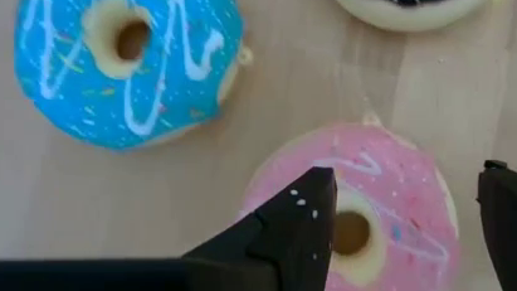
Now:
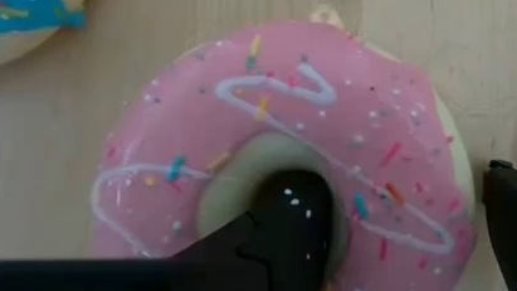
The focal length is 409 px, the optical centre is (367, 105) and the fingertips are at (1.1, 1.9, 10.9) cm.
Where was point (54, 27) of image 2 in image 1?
[209, 118]
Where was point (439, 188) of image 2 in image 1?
[439, 223]
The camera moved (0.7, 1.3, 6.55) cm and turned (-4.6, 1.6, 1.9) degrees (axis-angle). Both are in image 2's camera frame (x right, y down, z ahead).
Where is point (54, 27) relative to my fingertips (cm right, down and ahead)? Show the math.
In image 1: (209, 118)
Lens distortion: small
Without the rotation = (209, 118) rotated by (4.6, -1.6, -1.9) degrees = (196, 91)
Shift in x = 196 − 54 = 142 px
Pixels from centre = 196 − 367 = -171 px
Depth = (focal length × move right − pixels from centre × move ahead) ÷ shift = (409 × 0.7 − (-171) × 6.55) ÷ 142 = (286.3 − (-1120.05)) ÷ 142 = 1406.35 ÷ 142 = 9.9 cm
Right of the camera = (x − centre x) × depth ÷ focal length = (54 − 367) × 9.9 ÷ 409 = -7.6 cm
Down from the camera = (y − centre y) × depth ÷ focal length = (27 − 105) × 9.9 ÷ 409 = -1.9 cm
Offset = (right, down, depth) − fingertips = (-7.6, -1.9, 9.9) − (1.1, 1.9, 10.9) = (-8.7, -3.8, -1.0) cm
Between the fingers? no
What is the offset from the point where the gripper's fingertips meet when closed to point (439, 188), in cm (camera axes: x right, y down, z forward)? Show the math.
In image 1: (439, 223)
Lens distortion: small, but there's too little parallax to triangulate reliably
Depth ≈ 8.6 cm
Right of the camera = (x − centre x) × depth ÷ focal length = (439 − 367) × 8.6 ÷ 409 = 1.5 cm
Down from the camera = (y − centre y) × depth ÷ focal length = (188 − 105) × 8.6 ÷ 409 = 1.7 cm
Offset = (right, down, depth) − fingertips = (1.5, 1.7, 8.6) − (1.1, 1.9, 10.9) = (0.4, -0.2, -2.3) cm
Between the fingers? yes
